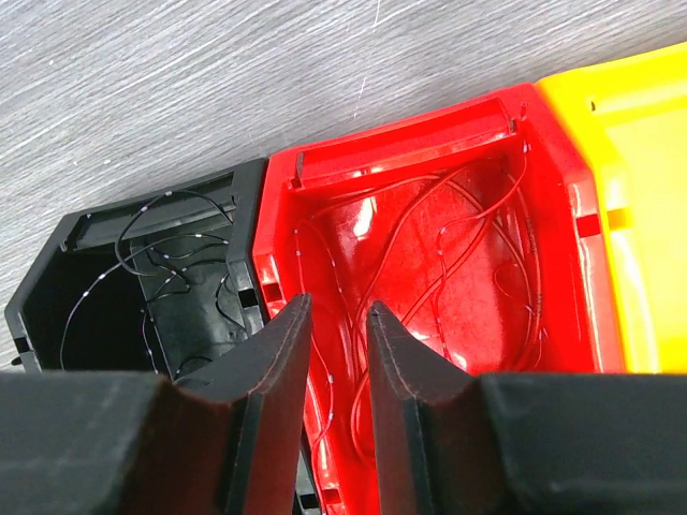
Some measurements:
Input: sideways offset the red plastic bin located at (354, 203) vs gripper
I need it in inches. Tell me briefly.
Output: Should be 0.3 inches to the right.
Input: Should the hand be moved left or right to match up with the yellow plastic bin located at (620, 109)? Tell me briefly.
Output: Should be right.
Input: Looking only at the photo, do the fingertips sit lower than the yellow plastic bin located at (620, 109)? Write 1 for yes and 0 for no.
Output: 1.
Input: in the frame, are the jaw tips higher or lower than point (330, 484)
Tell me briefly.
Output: In the frame, the jaw tips appear higher than point (330, 484).
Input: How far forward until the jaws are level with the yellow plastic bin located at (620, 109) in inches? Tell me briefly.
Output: 2.6 inches or so.
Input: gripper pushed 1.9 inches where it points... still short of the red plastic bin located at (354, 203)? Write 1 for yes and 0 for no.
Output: 1
